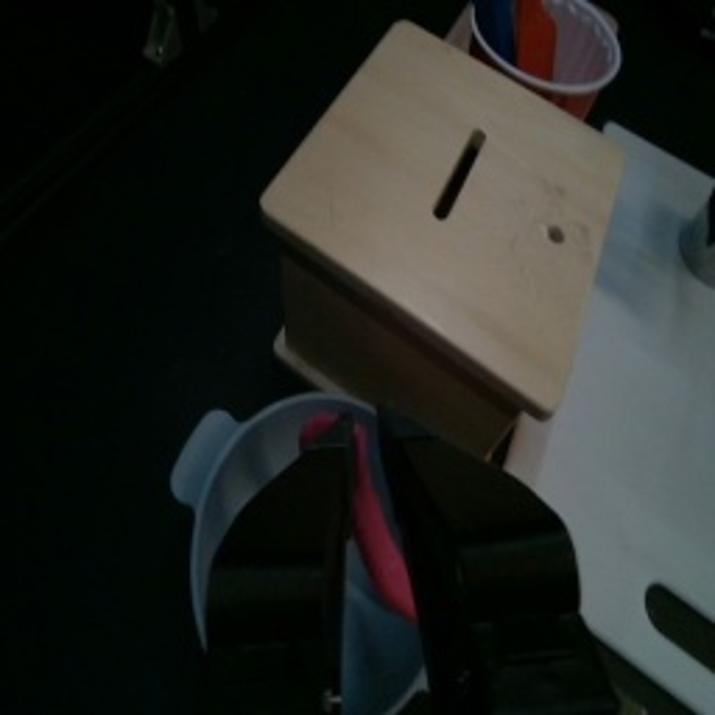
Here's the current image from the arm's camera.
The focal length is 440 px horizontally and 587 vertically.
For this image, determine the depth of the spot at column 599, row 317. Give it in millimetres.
approximately 330 millimetres
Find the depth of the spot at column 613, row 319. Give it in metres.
approximately 0.330 metres
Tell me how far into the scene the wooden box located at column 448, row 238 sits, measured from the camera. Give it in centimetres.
approximately 21.3 centimetres
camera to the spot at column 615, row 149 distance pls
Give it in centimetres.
approximately 24.7 centimetres
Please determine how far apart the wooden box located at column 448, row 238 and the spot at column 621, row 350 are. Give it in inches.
approximately 7.4 inches
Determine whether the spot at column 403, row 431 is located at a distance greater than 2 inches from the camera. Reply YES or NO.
YES
